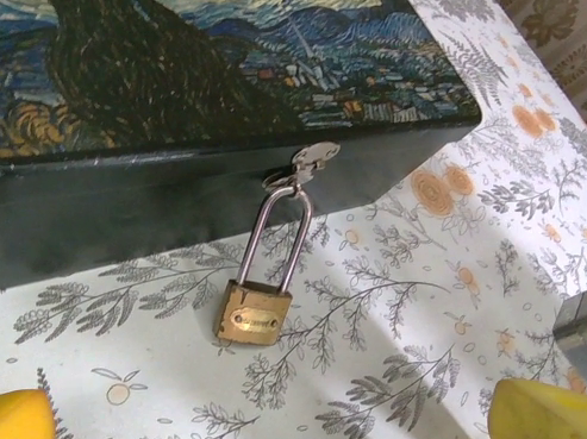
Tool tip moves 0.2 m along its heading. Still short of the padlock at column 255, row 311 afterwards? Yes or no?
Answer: No.
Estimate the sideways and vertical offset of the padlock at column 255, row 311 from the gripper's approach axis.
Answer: 0.005 m left, 0.045 m down.
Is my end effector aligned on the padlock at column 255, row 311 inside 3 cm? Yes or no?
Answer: No.
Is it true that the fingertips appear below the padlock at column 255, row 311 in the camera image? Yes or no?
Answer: Yes.
